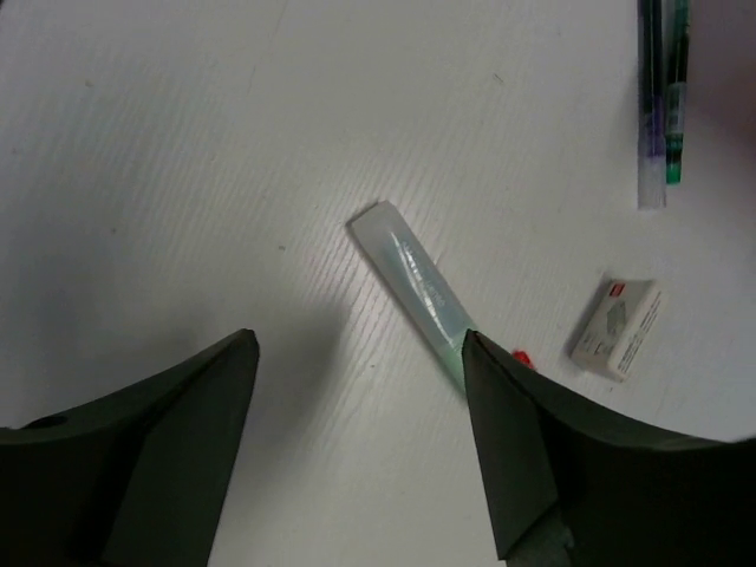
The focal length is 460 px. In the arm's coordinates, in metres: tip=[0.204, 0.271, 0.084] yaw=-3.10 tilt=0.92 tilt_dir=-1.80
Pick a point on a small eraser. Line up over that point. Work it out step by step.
Small eraser: pixel (631, 306)
Where the gripper would land: (314, 322)
Error right in the picture: about 0.164 m
Error up in the picture: about 0.007 m
Picture right, in the arm's axes = (cos(yaw), sin(yaw)) = (cos(-3.10), sin(-3.10)) = (-0.999, -0.042)
Picture up, in the arm's axes = (-sin(yaw), cos(yaw)) = (0.042, -0.999)
Move = error right * picture right + error up * picture up = 0.164 * (-0.999, -0.042) + 0.007 * (0.042, -0.999) = (-0.164, -0.014) m
Goal = tip + move = (0.204, 0.271) + (-0.164, -0.014) = (0.040, 0.257) m
Length of the move = sqrt((-0.164)^2 + (-0.014)^2) = 0.165 m
Lined up before moving (within 0.02 m)? 0.165 >= 0.02, so no
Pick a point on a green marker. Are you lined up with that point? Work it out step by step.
Green marker: pixel (678, 62)
Where the gripper would land: (314, 322)
Error right in the picture: about 0.213 m
Error up in the picture: about 0.151 m
Picture right, in the arm's axes = (cos(yaw), sin(yaw)) = (cos(-3.10), sin(-3.10)) = (-0.999, -0.042)
Picture up, in the arm's axes = (-sin(yaw), cos(yaw)) = (0.042, -0.999)
Move = error right * picture right + error up * picture up = 0.213 * (-0.999, -0.042) + 0.151 * (0.042, -0.999) = (-0.206, -0.160) m
Goal = tip + move = (0.204, 0.271) + (-0.206, -0.160) = (-0.002, 0.111) m
Length of the move = sqrt((-0.206)^2 + (-0.160)^2) = 0.261 m
Lined up (within 0.02 m)? 0.261 >= 0.02, so no
